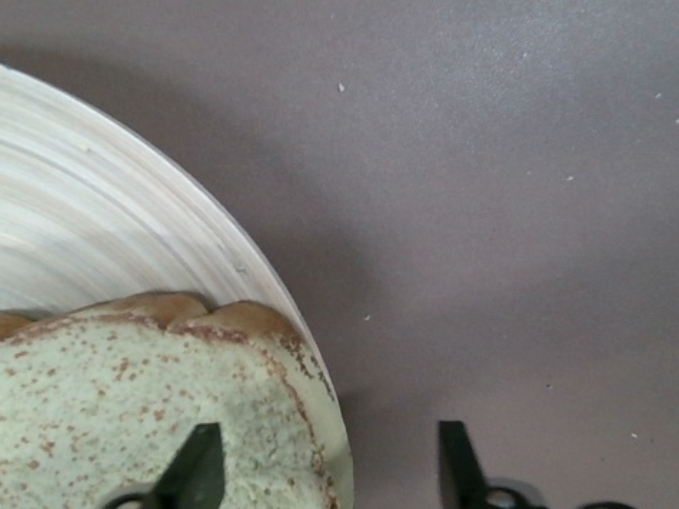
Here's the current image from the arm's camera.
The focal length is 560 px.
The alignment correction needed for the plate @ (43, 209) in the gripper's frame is nine centimetres to the left and seven centimetres up.
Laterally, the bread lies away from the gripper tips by nine centimetres to the left.
